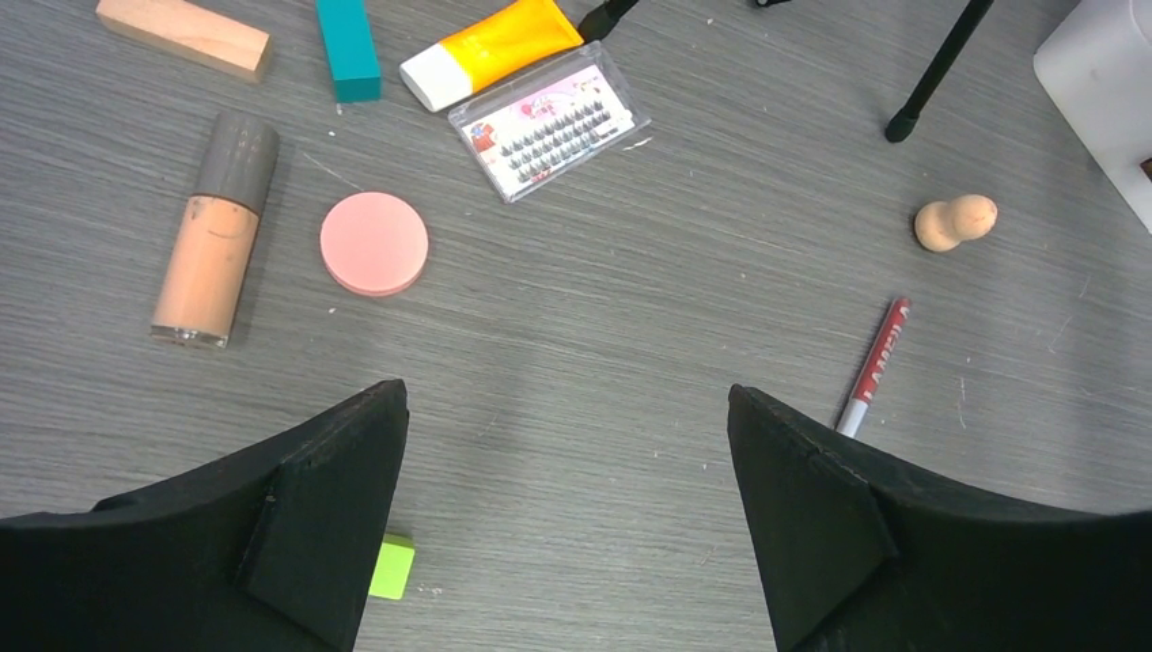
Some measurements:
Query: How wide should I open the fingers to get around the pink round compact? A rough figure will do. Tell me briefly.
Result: It measures about 5 centimeters.
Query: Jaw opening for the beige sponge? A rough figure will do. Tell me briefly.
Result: Roughly 3 centimeters.
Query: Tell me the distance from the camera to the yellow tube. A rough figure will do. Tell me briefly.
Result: Depth: 35 centimeters.
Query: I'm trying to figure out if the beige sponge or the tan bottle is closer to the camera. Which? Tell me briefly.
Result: The tan bottle sits closer.
